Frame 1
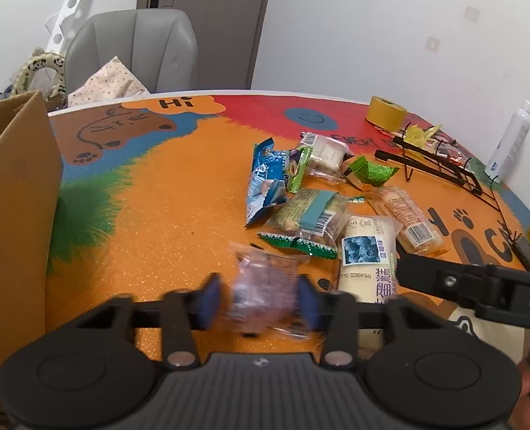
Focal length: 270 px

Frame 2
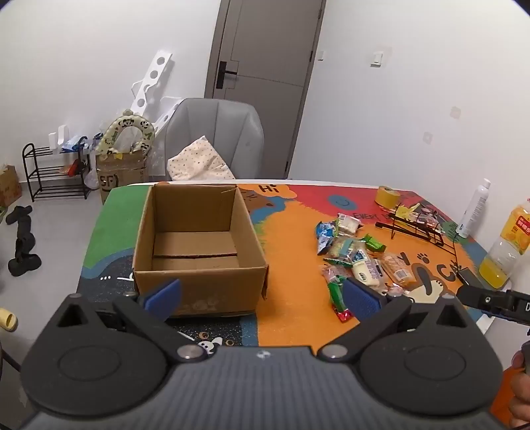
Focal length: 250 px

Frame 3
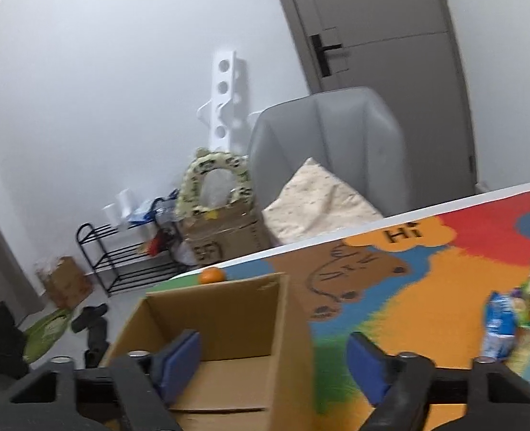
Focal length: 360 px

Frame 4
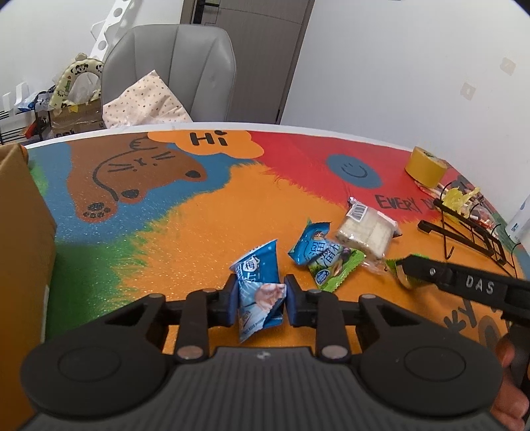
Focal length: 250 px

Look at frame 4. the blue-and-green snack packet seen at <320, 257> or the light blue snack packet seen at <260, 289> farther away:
blue-and-green snack packet
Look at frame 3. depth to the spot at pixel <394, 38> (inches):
65.6
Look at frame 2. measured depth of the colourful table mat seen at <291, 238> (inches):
20.3
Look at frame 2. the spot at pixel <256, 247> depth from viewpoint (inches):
12.9
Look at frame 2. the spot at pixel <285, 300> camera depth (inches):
14.7
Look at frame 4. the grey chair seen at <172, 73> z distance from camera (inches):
28.5
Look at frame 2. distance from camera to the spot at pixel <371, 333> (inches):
2.6
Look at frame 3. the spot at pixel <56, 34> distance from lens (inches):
69.2
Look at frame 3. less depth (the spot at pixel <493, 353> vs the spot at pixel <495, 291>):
spot at pixel <493, 353>
